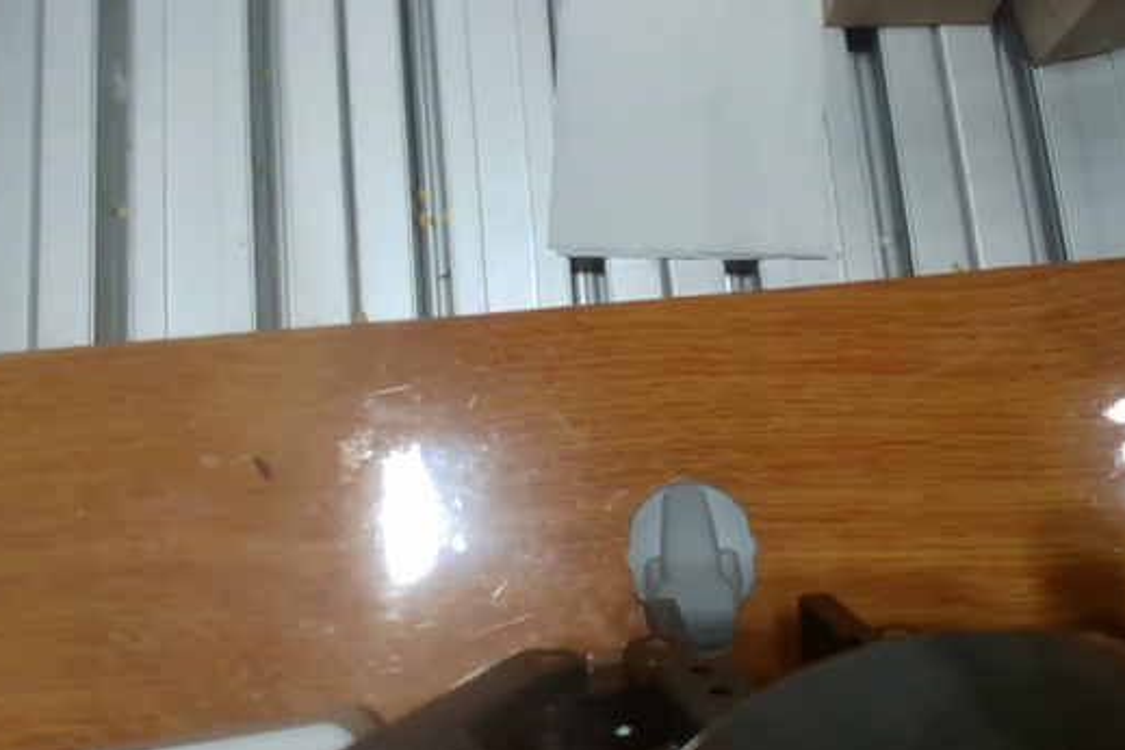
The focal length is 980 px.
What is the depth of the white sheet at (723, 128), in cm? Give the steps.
Actual size ≈ 8.0 cm
Opposite edges: (555, 128), (822, 128)
Size in pixels = 822 - 555 = 267 px
Depth = focal length * actual size / size in pixels = 980 * 8.0 / 267 = 29.4 cm
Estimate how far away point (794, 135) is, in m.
0.294
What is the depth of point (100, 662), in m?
0.259
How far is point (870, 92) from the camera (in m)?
0.303
